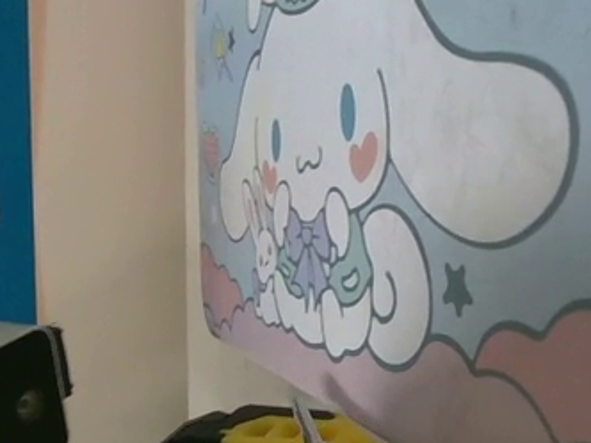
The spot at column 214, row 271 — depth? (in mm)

The camera is 173 mm from the spot at column 214, row 271.

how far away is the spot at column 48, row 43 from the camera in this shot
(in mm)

Close to 662 mm.

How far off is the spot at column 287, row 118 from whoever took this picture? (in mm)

Approximately 127 mm.

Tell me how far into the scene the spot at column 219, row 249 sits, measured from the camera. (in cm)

It's 16.7 cm away.

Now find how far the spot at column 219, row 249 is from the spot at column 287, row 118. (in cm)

Just about 5.0 cm.

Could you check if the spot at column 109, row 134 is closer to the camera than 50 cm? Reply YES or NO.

NO

